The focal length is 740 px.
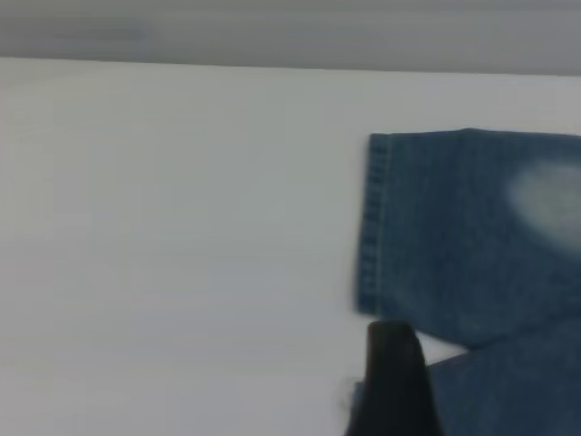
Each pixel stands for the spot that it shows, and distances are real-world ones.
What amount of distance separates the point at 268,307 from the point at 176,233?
0.330ft

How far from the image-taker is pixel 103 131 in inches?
25.84

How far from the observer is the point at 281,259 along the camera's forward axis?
581 millimetres

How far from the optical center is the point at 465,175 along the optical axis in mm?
632

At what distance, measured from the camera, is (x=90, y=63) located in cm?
70.9

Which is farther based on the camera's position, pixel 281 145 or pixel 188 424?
pixel 281 145

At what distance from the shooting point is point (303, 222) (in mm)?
606

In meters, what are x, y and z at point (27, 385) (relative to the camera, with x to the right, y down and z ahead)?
(-0.177, 0.113, 0.505)

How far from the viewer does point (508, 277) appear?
1.871 ft

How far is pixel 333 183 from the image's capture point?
63.3 cm

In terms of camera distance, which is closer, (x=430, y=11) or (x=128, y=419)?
(x=128, y=419)

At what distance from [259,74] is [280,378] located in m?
0.321

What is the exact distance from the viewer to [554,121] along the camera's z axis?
692mm

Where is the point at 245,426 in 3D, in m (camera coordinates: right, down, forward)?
(-0.030, 0.138, 0.492)

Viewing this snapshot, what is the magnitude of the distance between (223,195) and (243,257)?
66mm

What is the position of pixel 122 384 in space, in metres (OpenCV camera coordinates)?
(-0.114, 0.113, 0.509)

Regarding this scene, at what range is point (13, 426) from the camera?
1.598 ft

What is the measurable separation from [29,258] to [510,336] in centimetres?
36.3

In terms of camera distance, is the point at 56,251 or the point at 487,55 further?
the point at 487,55

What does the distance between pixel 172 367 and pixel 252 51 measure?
38.4 cm

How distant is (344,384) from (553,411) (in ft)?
0.458
